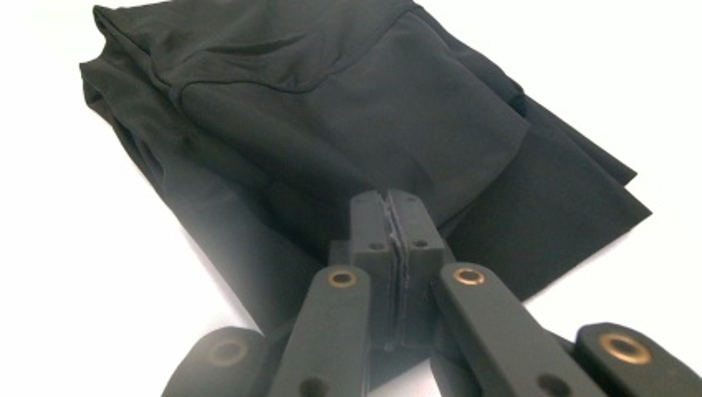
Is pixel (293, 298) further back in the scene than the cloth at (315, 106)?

no

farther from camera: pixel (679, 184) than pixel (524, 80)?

no

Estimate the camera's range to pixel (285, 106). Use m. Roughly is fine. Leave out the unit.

0.19

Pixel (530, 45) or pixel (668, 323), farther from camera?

pixel (530, 45)

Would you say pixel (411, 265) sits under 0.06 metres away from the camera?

no

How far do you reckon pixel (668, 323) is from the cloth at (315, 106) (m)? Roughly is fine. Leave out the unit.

0.18

